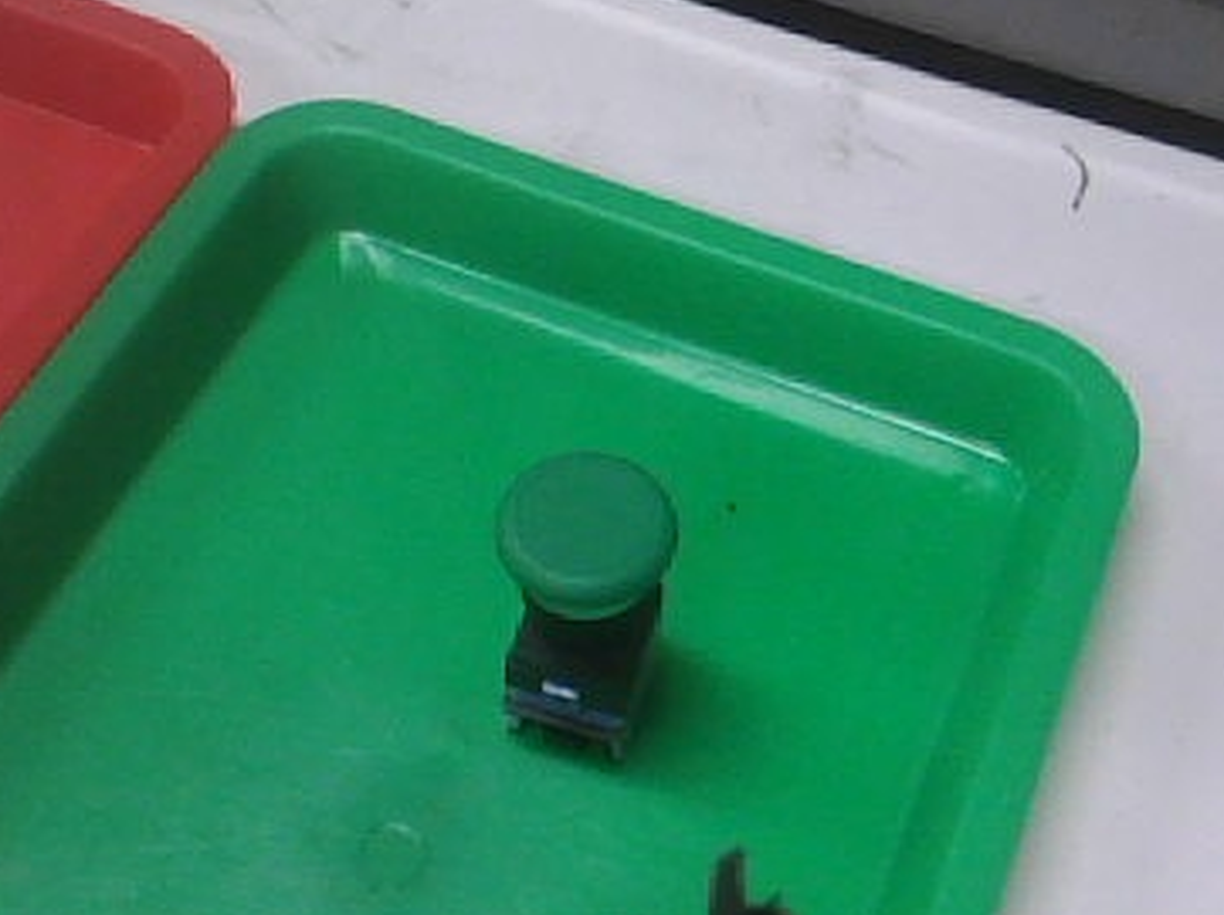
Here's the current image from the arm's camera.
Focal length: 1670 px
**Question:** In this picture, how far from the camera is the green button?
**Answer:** 13.4 inches

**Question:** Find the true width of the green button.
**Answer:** 1.4 inches

